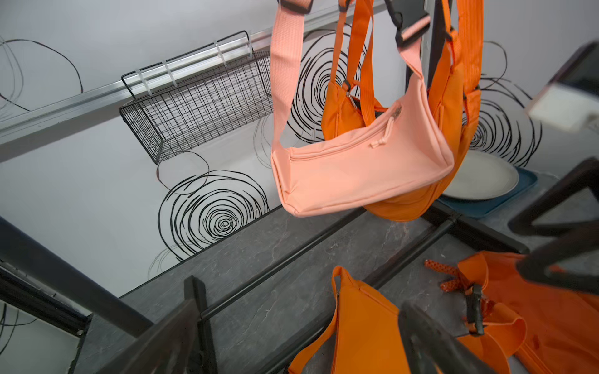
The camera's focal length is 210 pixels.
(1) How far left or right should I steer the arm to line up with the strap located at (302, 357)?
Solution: It's 0.8 centimetres to the right.
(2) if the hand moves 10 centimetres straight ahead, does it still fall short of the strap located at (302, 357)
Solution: Yes.
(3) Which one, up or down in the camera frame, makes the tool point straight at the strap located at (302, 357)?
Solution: I'd say down.
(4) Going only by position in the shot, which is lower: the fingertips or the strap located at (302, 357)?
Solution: The strap located at (302, 357) is lower in the shot.
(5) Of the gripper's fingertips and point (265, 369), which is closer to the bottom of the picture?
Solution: Point (265, 369) is nearer the bottom of the picture than the gripper's fingertips.
